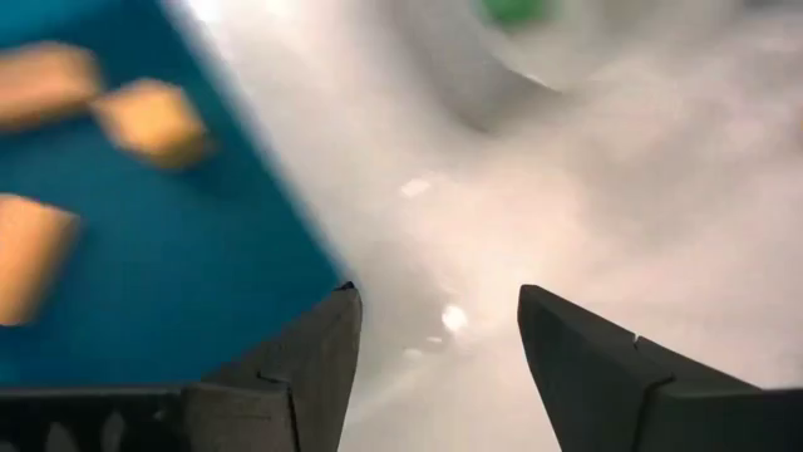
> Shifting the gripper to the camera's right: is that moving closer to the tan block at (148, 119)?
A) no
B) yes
A
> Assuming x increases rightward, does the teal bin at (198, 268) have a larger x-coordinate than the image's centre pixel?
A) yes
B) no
B
